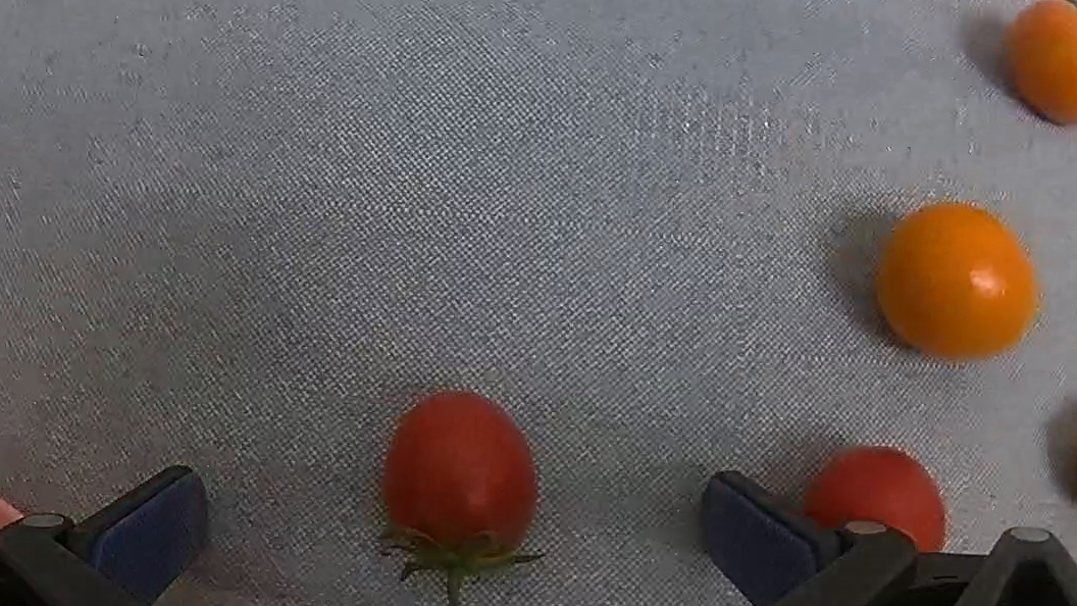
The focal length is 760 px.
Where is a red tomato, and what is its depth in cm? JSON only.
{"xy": [461, 467], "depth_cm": 13.6}
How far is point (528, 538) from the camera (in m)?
0.145
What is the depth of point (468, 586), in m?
0.142
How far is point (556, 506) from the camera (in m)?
0.147
